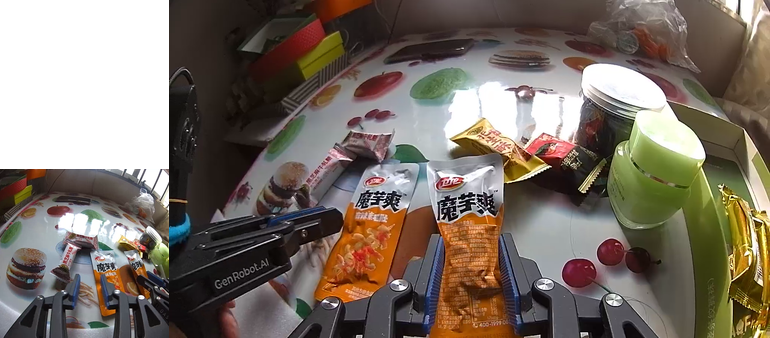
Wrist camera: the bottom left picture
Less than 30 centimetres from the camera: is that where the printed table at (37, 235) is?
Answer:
yes
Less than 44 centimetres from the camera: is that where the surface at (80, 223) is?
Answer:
yes
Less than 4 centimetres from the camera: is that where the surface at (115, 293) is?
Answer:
no
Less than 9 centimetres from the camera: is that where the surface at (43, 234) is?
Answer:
no
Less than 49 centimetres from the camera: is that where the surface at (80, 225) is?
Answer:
yes
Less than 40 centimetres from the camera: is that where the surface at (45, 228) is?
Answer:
yes
